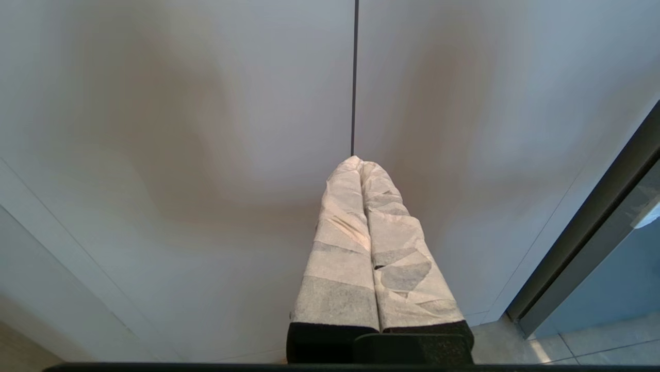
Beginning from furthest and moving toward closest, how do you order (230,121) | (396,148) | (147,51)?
(396,148), (230,121), (147,51)

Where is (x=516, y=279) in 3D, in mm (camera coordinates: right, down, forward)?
(545, 260, 977)

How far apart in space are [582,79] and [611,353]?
1058 mm

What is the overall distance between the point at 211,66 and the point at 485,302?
104.5 cm

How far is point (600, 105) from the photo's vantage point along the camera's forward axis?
21.89 inches

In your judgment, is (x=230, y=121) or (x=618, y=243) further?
(x=618, y=243)

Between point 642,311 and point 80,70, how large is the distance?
5.355 ft

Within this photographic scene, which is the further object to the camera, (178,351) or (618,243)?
(178,351)

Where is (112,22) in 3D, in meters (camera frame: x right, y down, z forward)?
(-0.224, -0.171, 0.340)

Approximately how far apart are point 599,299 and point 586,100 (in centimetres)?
72.8

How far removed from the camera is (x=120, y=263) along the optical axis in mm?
593

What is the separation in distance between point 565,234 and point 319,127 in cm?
76.4

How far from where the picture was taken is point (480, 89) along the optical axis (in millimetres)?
488

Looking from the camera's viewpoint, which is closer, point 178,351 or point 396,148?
point 396,148

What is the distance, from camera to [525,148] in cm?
59.3

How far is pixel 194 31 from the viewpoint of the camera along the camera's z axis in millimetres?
362

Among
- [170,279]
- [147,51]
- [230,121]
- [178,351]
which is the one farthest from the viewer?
[178,351]

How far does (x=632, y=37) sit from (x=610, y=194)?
1.265 ft

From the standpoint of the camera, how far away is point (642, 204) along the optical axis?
0.666 metres

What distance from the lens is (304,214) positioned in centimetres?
59.9

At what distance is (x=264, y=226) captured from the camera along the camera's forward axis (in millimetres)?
601

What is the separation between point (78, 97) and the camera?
38.3 centimetres

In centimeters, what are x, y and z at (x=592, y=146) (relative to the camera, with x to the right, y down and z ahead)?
(49.5, -8.2, 62.7)
